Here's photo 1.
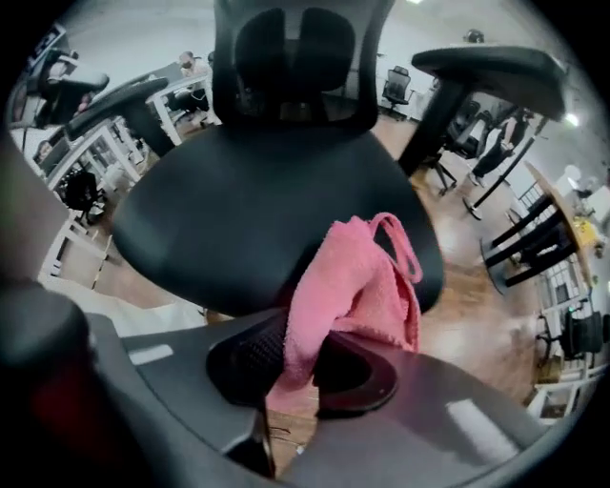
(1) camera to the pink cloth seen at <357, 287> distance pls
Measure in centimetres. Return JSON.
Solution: {"answer_cm": 9.1}
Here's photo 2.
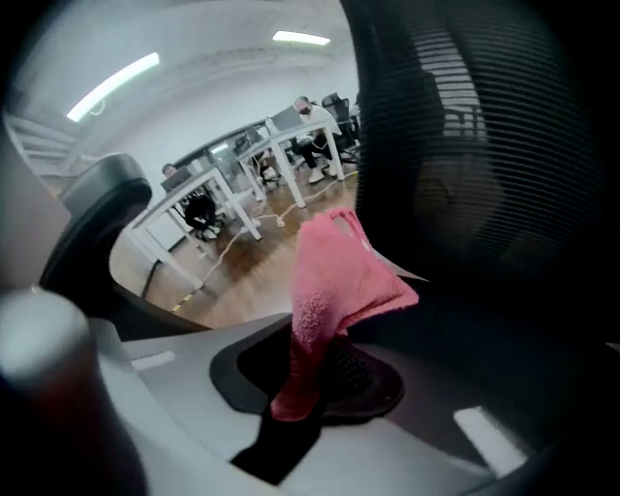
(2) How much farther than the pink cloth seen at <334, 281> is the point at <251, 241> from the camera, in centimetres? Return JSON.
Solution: {"answer_cm": 131.7}
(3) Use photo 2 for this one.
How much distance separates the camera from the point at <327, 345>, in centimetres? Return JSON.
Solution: {"answer_cm": 8.3}
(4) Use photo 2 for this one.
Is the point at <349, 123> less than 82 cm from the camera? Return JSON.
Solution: {"answer": false}
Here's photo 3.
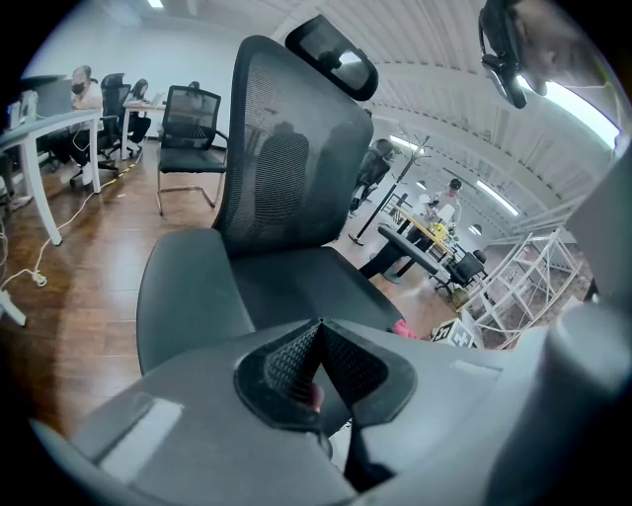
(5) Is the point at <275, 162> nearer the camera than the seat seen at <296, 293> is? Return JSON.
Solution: {"answer": true}
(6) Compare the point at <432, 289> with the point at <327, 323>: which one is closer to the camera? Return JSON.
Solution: {"answer": "point at <327, 323>"}
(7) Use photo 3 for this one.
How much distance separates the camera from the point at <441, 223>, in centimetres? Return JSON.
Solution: {"answer_cm": 137.1}
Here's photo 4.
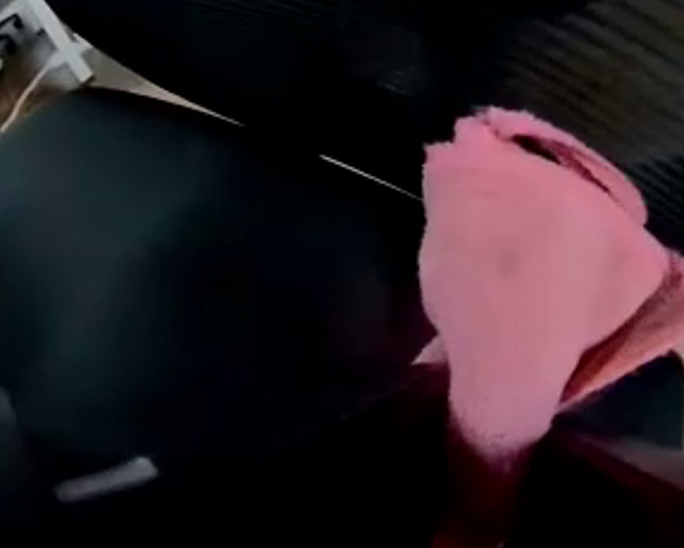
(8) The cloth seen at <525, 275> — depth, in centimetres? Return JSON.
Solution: {"answer_cm": 8.5}
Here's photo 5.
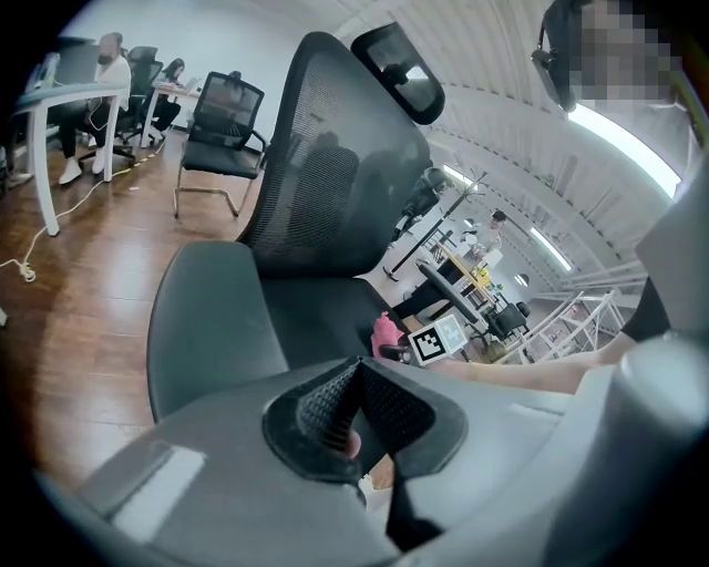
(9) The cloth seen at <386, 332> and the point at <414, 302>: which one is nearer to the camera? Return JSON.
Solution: {"answer": "cloth seen at <386, 332>"}
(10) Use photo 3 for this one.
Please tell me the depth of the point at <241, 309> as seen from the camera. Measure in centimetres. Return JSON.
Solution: {"answer_cm": 9.1}
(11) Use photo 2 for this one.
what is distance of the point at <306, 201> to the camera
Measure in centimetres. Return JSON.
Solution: {"answer_cm": 165.9}
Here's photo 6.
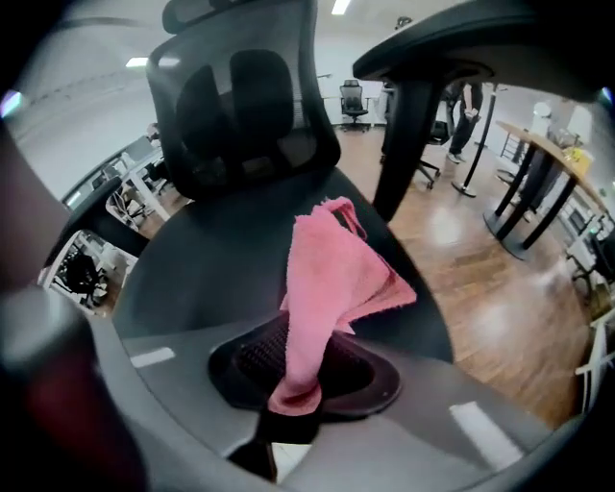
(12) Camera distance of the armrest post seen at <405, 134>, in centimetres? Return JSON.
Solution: {"answer_cm": 11.9}
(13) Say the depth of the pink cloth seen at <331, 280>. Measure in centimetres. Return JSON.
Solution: {"answer_cm": 9.4}
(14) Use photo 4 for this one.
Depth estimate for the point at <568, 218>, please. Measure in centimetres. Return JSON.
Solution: {"answer_cm": 7.8}
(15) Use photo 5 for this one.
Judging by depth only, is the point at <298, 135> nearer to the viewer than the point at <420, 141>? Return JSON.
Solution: {"answer": true}
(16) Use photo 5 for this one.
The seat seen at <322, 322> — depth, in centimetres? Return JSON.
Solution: {"answer_cm": 39.1}
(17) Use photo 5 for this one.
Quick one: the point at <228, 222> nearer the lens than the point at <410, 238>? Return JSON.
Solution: {"answer": true}
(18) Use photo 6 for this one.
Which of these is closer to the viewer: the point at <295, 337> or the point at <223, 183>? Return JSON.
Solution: {"answer": "point at <295, 337>"}
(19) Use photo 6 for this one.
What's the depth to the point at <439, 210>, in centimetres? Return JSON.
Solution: {"answer_cm": 84.9}
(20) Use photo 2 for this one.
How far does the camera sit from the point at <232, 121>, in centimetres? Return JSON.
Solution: {"answer_cm": 233.2}
